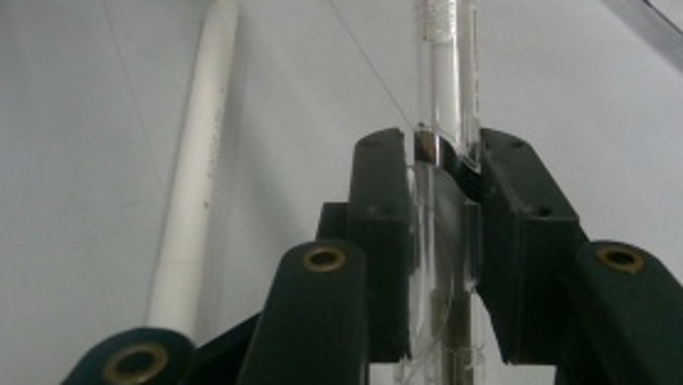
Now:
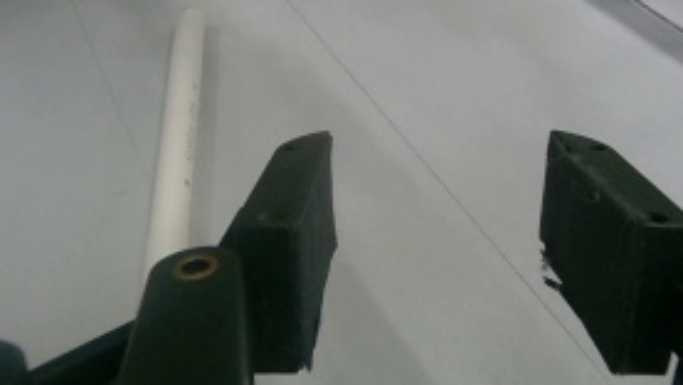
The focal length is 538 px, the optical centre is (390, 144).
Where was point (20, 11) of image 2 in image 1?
out of view
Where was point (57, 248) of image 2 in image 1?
[58, 261]
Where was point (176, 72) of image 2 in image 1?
[203, 72]
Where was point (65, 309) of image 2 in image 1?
[60, 335]
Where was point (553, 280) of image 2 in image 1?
hidden
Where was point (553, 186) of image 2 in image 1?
on the gripper
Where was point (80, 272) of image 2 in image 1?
[80, 293]
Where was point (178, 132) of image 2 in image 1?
[201, 143]
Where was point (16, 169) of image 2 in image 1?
[19, 161]
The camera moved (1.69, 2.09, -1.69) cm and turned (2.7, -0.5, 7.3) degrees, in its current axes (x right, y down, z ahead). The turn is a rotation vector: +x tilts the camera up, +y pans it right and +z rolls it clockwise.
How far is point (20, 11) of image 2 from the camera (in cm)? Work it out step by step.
In image 1: out of view, so can't triangulate
Depth ≈ 25.1 cm
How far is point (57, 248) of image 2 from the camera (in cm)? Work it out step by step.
In image 1: (58, 261)
Lens distortion: small
Without the rotation = (58, 261) rotated by (-2.7, 0.5, -7.3) degrees = (79, 329)
Shift in y = 329 − 248 = 81 px
Pixels from centre = 329 − 144 = 185 px
Depth = (focal length × move down − pixels from centre × move ahead) ÷ shift = (538 × 2.09 − 185 × (-1.69)) ÷ 81 = (1124.42 − (-312.65)) ÷ 81 = 1437.07 ÷ 81 = 17.7 cm
